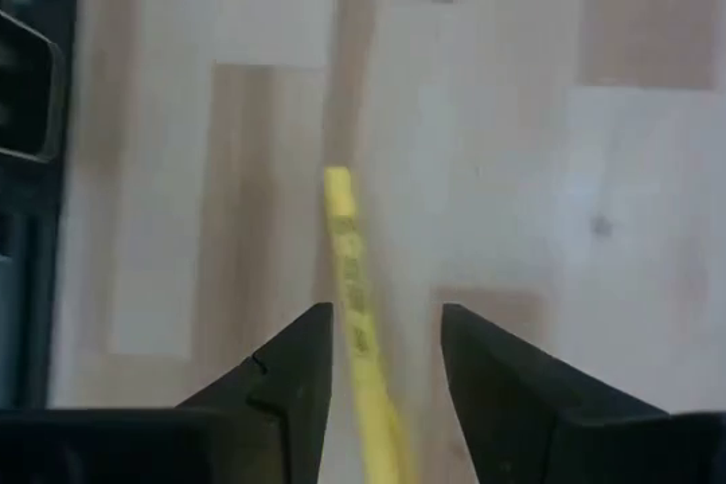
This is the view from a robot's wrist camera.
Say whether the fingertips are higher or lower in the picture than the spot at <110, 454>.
The fingertips are higher in the picture.

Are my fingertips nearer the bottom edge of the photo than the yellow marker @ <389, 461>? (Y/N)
N.

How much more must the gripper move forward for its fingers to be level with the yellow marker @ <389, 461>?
That'd be 0.8 in.

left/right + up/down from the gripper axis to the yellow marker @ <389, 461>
It's 0.2 in right and 2.7 in down.

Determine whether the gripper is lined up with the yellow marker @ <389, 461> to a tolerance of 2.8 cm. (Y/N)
N.

